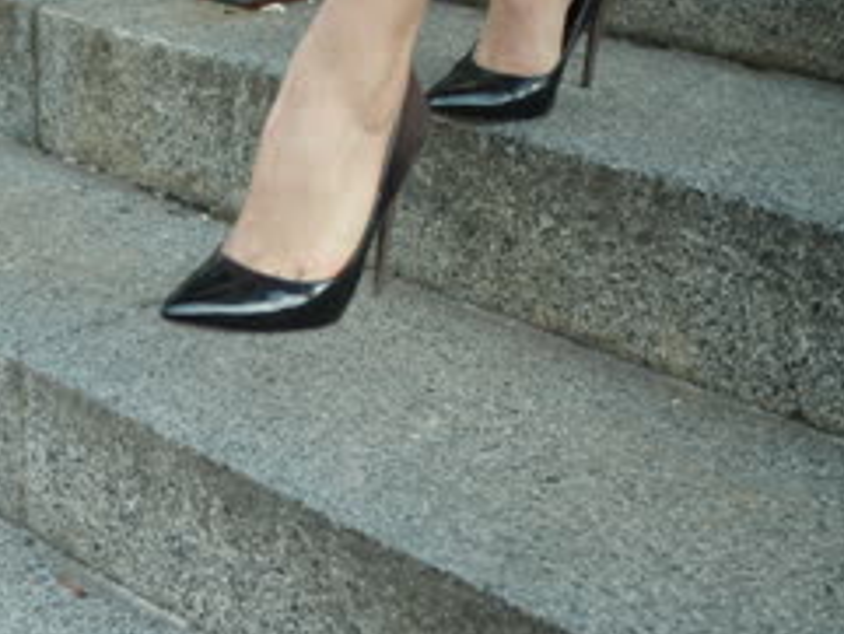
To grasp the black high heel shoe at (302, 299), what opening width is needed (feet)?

0.3

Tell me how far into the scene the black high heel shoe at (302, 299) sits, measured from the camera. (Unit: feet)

4.2

